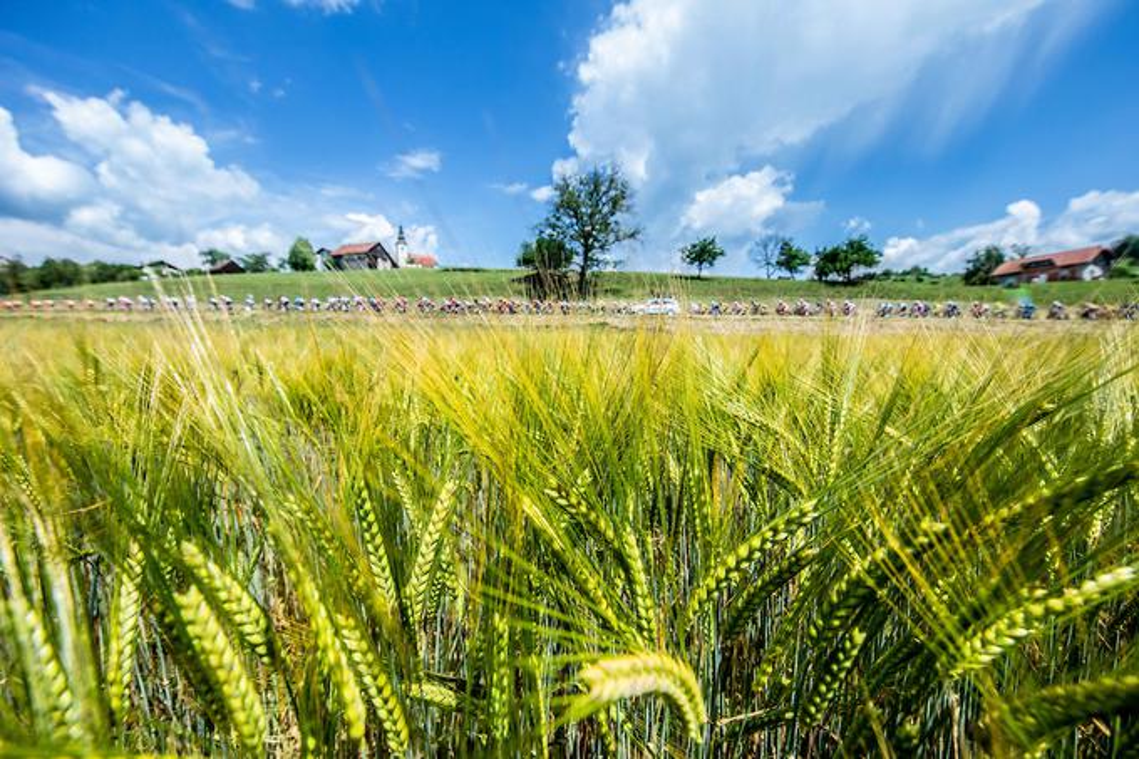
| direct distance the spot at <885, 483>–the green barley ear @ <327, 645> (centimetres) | 27 |
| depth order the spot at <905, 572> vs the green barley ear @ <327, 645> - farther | spot at <905, 572> |
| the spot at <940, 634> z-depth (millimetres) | 245 |
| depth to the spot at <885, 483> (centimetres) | 29 |
